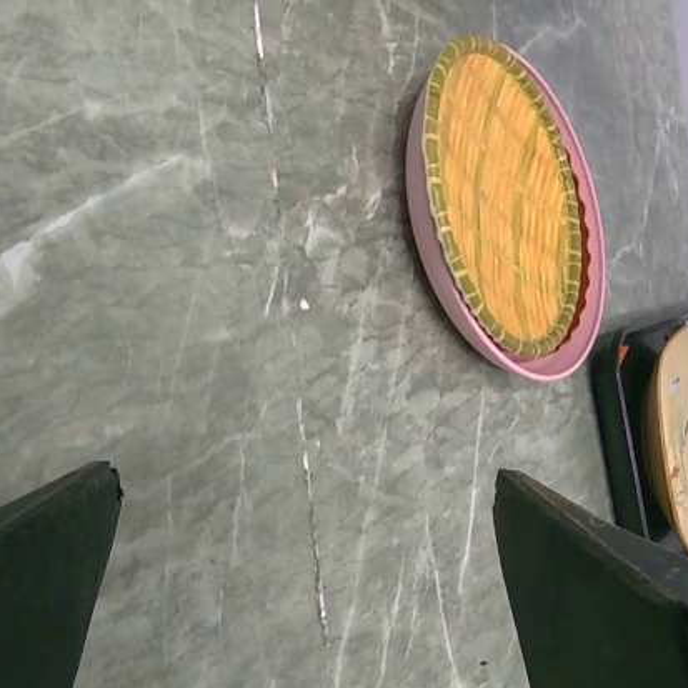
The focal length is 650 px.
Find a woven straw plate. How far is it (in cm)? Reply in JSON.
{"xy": [505, 212], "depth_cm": 38.7}
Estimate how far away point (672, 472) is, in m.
0.49
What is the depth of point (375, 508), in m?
0.31
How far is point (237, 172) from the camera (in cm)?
27.1
